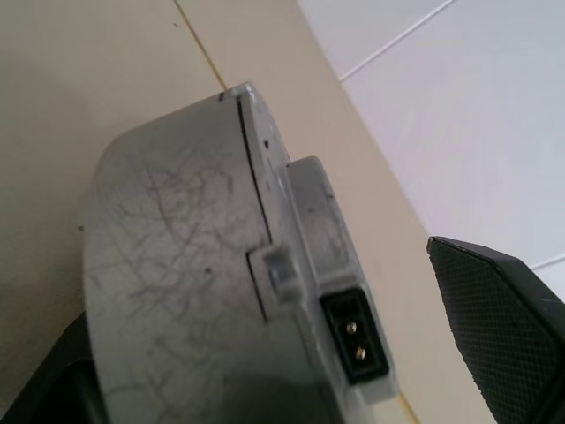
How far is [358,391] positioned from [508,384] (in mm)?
31

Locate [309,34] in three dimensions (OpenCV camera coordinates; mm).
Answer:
(44, -270, 507)

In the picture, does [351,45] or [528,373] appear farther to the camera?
[351,45]

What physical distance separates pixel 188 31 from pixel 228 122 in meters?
0.155

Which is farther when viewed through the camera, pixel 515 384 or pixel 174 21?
pixel 174 21

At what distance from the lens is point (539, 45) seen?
17.21 inches

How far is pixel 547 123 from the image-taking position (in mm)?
456

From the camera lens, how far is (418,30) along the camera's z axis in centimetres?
48.5

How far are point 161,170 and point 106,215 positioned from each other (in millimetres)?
12

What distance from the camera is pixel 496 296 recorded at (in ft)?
0.226

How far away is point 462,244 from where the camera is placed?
3.48 inches

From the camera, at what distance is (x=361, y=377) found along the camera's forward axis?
0.062m

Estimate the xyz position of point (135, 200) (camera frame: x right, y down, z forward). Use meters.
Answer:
(-0.025, -0.003, 0.061)

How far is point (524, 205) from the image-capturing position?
491 mm

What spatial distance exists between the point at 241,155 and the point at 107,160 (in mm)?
27

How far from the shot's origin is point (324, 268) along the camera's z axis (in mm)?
64

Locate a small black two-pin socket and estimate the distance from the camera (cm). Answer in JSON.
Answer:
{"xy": [355, 337], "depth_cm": 6.2}

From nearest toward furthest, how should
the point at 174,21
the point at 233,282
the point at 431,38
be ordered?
1. the point at 233,282
2. the point at 174,21
3. the point at 431,38
